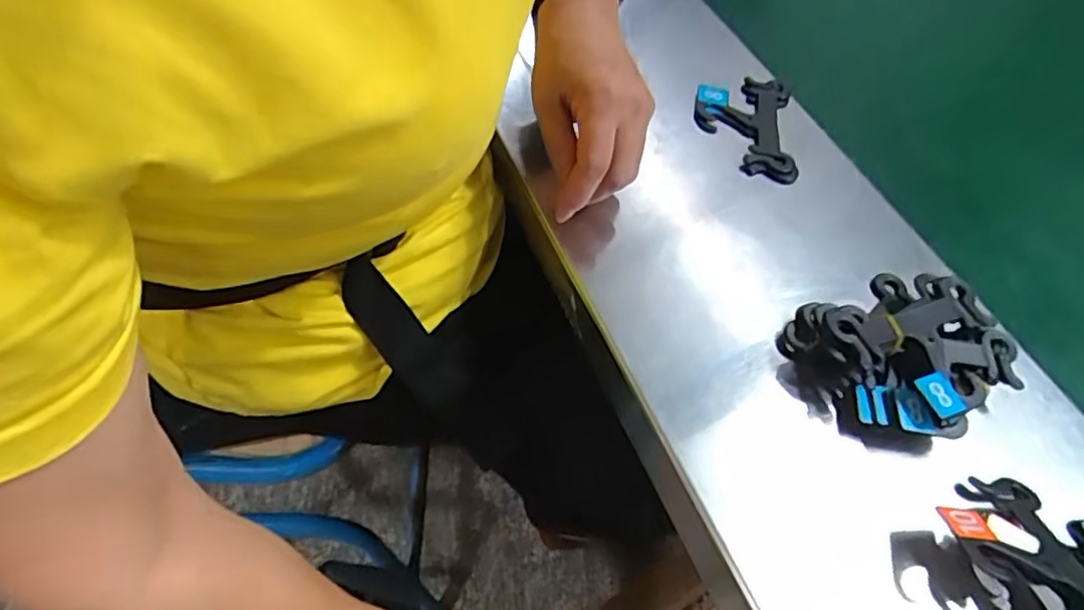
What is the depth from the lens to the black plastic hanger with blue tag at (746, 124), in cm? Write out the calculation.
Opposite edges: (747, 76), (747, 175)
True size parallel to the image plane ≈ 7.5 cm
Size in the image = 175 - 76 = 99 px
Focal length ≈ 650 px
Depth = focal length · true size / size in the image = 650 · 7.5 / 99 = 49.2 cm
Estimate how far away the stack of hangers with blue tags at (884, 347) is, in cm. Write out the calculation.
Opposite edges: (776, 348), (1017, 348)
True size parallel to the image plane ≈ 13.6 cm
Size in the image = 1017 - 776 = 241 px
Depth = focal length · true size / size in the image = 650 · 13.6 / 241 = 36.7 cm
